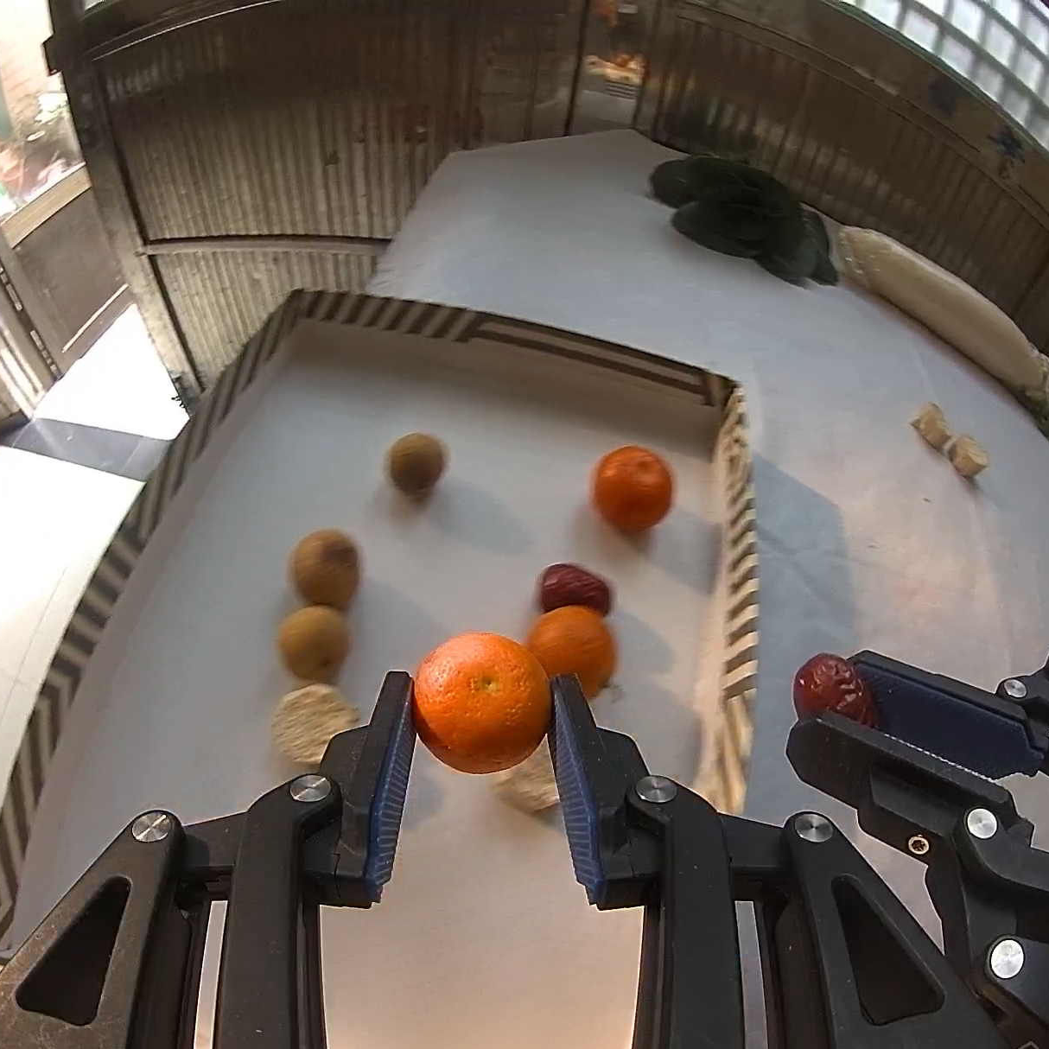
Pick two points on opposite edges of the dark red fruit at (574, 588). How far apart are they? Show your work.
Real size ≈ 2.6 cm
Edges: (539, 586), (610, 591)
Size in pixels = sqrt((610 - 539)^2 + (591 - 586)^2) = 71 px
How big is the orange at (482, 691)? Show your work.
Real size ≈ 3.1 cm
Edges: (482, 632), (482, 772)
Size in pixels = 772 - 632 = 140 px
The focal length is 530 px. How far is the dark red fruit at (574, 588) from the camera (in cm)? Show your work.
Distance from the camera = focal length * real size / size in pixels = 530 * 2.6 / 71 = 19.4 cm
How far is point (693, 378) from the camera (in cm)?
22.4
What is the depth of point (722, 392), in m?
0.225
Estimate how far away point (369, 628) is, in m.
0.190
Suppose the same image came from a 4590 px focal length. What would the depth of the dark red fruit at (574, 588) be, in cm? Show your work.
Distance from the camera = focal length * real size / size in pixels = 4590 * 2.6 / 71 = 168.1 cm
